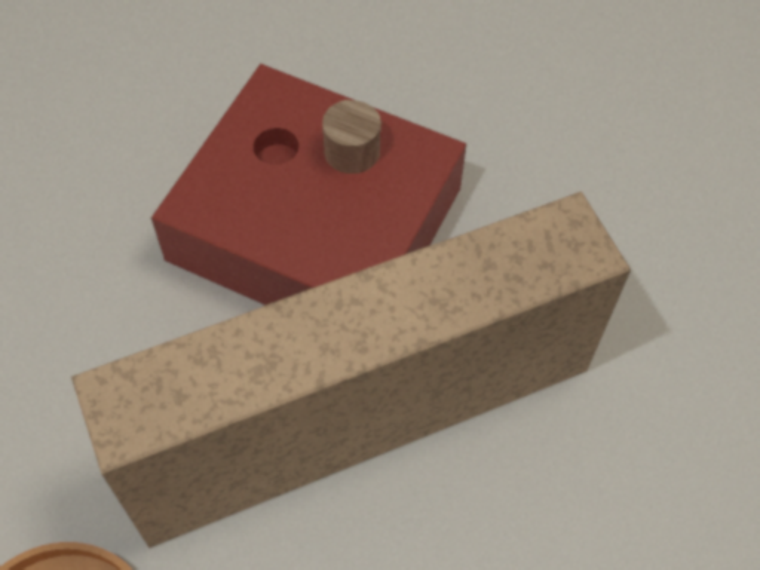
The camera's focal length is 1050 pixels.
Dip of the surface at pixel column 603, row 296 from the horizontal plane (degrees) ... 90 degrees
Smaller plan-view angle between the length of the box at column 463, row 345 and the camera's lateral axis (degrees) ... 23 degrees
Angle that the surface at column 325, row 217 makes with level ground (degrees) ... 0 degrees
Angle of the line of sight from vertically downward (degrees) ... 30 degrees
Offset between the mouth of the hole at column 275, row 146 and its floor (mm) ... 10 mm
